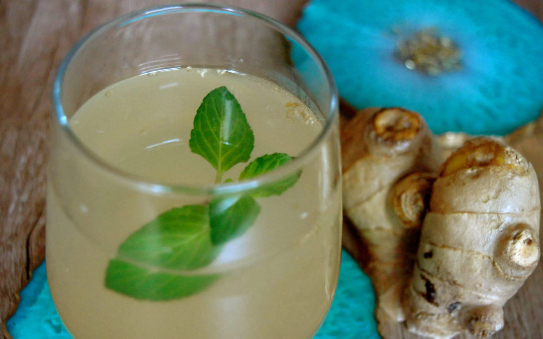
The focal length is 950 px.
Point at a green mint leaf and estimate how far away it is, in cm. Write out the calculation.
Pixel: (165, 252)
Edge pixels: (113, 290), (209, 226)
Size in pixels = sqrt((209 - 113)^2 + (290 - 226)^2) = 115 px
Real size ≈ 2.9 cm
Distance = focal length * real size / size in pixels = 950 * 2.9 / 115 = 24.0 cm
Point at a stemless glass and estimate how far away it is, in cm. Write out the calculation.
Pixel: (127, 199)
Edge pixels: (192, 4), (192, 335)
Size in pixels = 335 - 4 = 331 px
Real size ≈ 8.9 cm
Distance = focal length * real size / size in pixels = 950 * 8.9 / 331 = 25.5 cm
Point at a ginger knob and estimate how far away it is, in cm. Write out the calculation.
Pixel: (474, 242)
Edge pixels: (445, 336), (505, 146)
Size in pixels = sqrt((505 - 445)^2 + (336 - 146)^2) = 199 px
Real size ≈ 7.2 cm
Distance = focal length * real size / size in pixels = 950 * 7.2 / 199 = 34.4 cm
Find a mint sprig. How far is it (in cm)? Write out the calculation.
Pixel: (197, 221)
Edge pixels: (142, 298), (250, 127)
Size in pixels = sqrt((250 - 142)^2 + (298 - 127)^2) = 202 px
Real size ≈ 5.2 cm
Distance = focal length * real size / size in pixels = 950 * 5.2 / 202 = 24.5 cm
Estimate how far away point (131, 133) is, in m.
0.29
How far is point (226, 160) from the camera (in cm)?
27.8
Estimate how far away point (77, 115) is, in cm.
28.5
